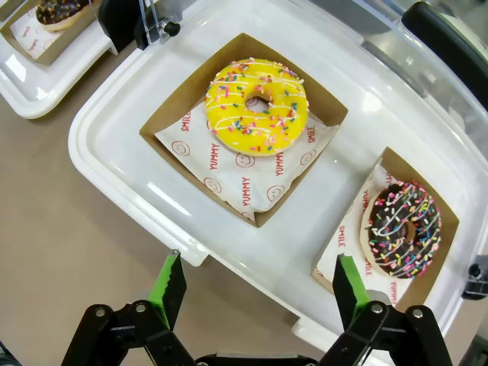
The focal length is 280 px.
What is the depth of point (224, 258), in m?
0.235
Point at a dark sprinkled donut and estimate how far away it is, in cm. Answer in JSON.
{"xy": [51, 11], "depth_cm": 22.7}
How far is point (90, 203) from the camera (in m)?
0.241
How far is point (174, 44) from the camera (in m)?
0.258
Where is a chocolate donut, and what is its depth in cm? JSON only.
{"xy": [402, 220], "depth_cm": 22.3}
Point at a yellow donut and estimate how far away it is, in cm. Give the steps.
Position in the image: (252, 133)
Edges: (205, 100), (307, 113)
Span in pixels = sqrt((307 - 205)^2 + (113 - 100)^2) = 103 px
Actual span ≈ 9.1 cm
Distance from the camera = focal length * actual span / span in pixels = 280 * 9.1 / 103 = 24.7 cm
